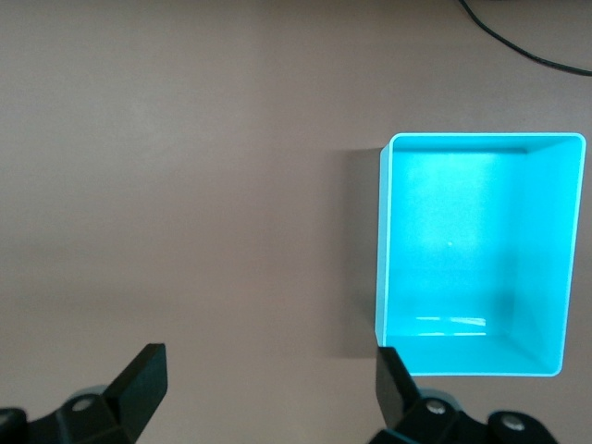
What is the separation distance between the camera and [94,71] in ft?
1.756

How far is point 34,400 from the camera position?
0.610 metres

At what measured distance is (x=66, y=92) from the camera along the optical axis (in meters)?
0.540

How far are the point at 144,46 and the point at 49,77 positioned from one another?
155 millimetres

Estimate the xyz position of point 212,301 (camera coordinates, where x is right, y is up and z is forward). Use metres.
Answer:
(-0.139, -0.126, 0.579)

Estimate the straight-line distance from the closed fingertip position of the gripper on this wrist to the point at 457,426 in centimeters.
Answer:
8.6

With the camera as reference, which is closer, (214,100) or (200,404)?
(214,100)

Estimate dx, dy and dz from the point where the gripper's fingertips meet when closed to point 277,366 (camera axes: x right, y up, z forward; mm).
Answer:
(-23, -178, 428)

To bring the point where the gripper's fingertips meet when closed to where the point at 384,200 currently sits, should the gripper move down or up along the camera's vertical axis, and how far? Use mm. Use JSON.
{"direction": "up", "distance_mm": 92}

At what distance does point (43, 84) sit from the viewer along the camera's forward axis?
539 mm

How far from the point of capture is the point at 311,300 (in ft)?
1.887

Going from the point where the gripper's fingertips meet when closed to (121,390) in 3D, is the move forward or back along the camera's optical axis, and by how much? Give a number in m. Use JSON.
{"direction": "back", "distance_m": 0.050}

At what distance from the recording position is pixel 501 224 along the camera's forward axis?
1.803 feet

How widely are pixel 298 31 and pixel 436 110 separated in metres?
0.235

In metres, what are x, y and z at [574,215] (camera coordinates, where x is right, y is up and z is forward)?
(0.343, 0.009, 0.440)

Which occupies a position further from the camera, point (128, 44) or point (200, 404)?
point (200, 404)

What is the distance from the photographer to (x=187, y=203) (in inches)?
22.00

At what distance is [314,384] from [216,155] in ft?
1.326

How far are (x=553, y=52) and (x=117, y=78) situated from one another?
2.119 ft

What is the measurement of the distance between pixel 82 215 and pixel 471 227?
61.1cm

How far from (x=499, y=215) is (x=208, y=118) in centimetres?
46.9

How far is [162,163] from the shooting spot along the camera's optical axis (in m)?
0.551

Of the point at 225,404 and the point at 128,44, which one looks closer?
the point at 128,44

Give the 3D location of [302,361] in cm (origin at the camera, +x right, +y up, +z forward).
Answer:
(0.8, -22.7, 59.0)

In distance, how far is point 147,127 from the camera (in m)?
0.544
